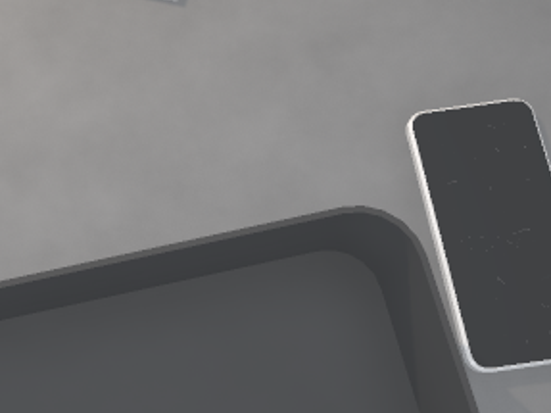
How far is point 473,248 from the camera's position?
0.43 metres

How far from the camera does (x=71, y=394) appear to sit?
37.9cm

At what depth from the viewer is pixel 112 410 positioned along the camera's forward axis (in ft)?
1.25

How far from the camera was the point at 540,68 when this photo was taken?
492mm

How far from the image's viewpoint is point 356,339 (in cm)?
41.3

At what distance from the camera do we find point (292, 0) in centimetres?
48.7

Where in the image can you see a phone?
[502, 237]

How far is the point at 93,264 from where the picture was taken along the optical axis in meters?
0.34
